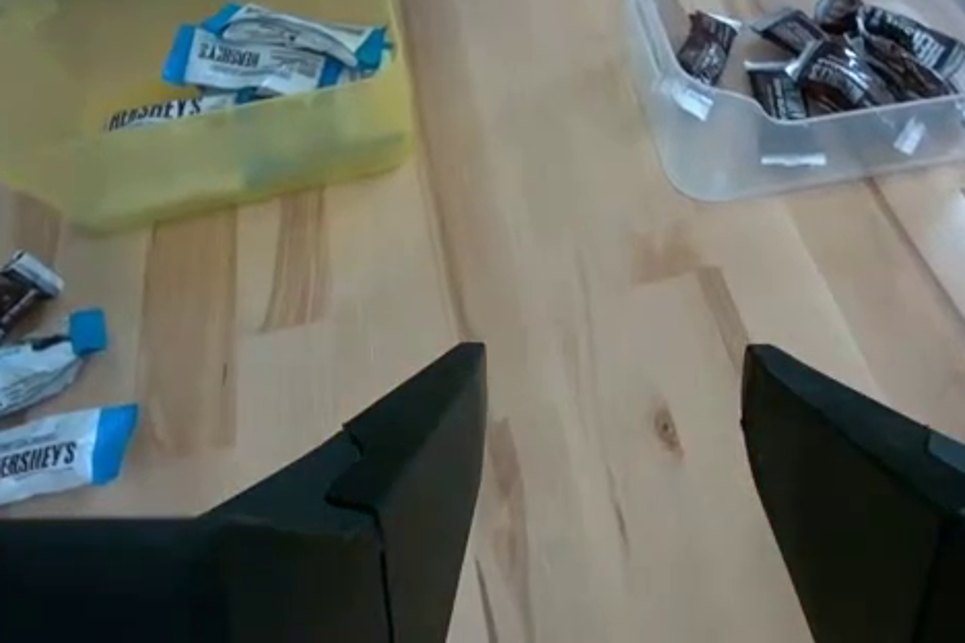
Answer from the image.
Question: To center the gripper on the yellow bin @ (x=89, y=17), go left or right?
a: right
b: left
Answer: b: left

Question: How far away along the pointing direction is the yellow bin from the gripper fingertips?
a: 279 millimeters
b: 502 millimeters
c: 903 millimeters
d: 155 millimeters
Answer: a: 279 millimeters

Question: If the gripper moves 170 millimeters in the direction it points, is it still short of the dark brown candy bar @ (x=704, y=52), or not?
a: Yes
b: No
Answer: a: Yes

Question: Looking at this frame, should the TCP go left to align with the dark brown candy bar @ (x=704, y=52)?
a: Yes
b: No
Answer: b: No

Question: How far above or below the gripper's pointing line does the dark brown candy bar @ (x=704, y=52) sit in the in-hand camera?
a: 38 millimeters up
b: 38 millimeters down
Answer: a: 38 millimeters up

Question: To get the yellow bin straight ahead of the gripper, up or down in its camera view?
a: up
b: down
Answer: a: up

